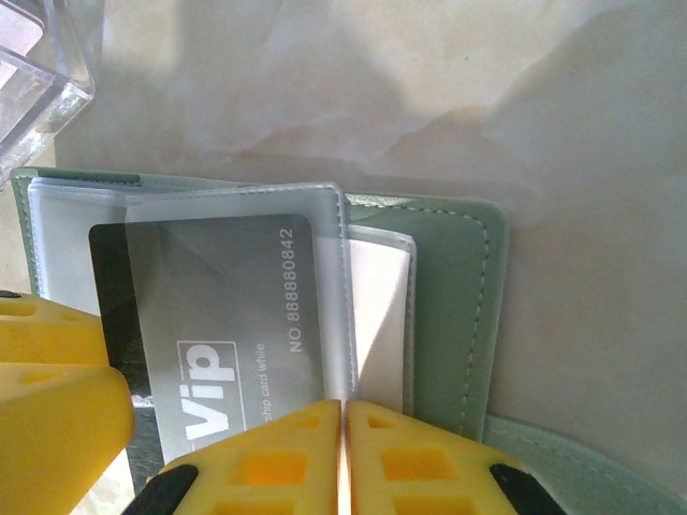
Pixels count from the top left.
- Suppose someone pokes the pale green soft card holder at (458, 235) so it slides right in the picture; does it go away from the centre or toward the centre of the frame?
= away from the centre
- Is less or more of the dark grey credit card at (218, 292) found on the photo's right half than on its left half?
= less
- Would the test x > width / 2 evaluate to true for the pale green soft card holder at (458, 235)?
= yes
